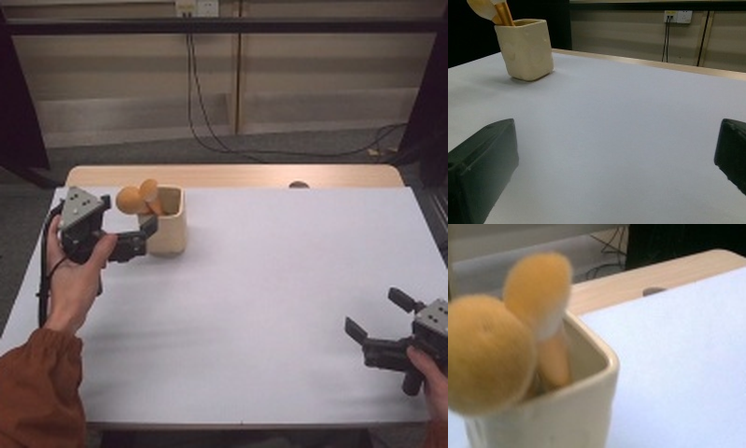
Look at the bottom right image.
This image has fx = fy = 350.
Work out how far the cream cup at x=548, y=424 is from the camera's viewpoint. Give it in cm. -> 18.4 centimetres.
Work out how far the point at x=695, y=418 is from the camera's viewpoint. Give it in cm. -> 32.3 centimetres.
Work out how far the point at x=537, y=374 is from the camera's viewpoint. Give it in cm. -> 17.5 centimetres.
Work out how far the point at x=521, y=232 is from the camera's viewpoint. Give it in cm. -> 156.2 centimetres.
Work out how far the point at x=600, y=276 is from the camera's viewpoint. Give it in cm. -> 201.6 centimetres.
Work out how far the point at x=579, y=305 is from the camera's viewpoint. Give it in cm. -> 48.4 centimetres.
